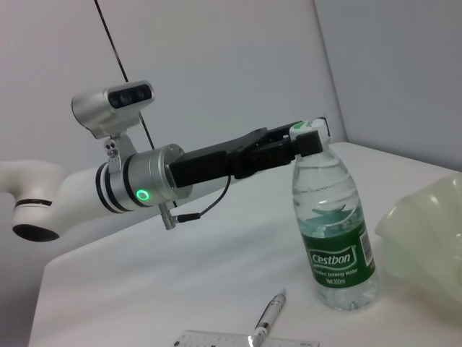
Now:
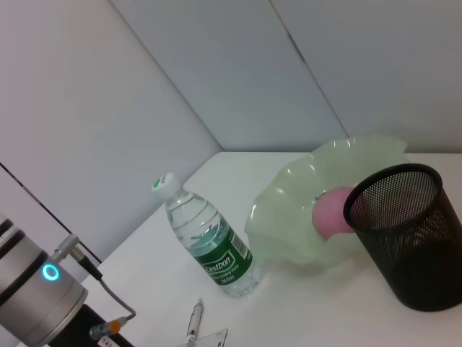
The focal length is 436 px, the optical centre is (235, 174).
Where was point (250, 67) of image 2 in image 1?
[441, 45]
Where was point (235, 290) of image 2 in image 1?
[336, 300]
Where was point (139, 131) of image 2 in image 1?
[267, 85]
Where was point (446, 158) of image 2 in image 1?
out of view
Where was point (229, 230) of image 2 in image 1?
[362, 222]
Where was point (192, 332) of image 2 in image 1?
[265, 326]
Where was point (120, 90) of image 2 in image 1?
[265, 34]
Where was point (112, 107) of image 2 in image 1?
[250, 49]
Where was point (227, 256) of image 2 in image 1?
[349, 252]
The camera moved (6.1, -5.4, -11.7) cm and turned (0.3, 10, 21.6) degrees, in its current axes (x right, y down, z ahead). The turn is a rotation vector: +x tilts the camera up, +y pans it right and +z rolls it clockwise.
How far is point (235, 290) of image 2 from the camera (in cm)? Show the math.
In image 1: (336, 300)
Lens distortion: small
Without the rotation = (336, 300) rotated by (-0.3, -10, -21.6) degrees = (298, 268)
Disparity in x = 298 − 235 = 63 px
Pixels from centre = 298 − 235 = 63 px
Depth = (focal length × move right − pixels from centre × move ahead) / disparity = (436 × 6.1 − 63 × (-11.7)) / 63 = (2659.6 − (-737.1)) / 63 = 3396.7 / 63 = 53.9 cm
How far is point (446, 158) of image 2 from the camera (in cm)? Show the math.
In image 1: out of view, so can't triangulate
Depth by eye ≈ 52.9 cm
